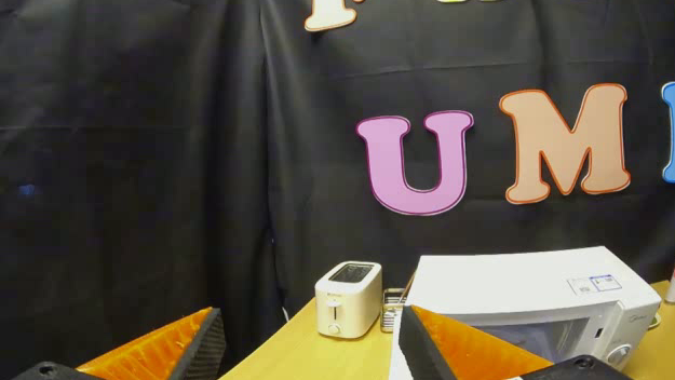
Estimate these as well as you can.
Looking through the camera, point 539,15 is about 0.680 meters away.
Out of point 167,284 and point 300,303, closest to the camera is point 167,284.
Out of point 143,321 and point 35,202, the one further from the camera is point 143,321.
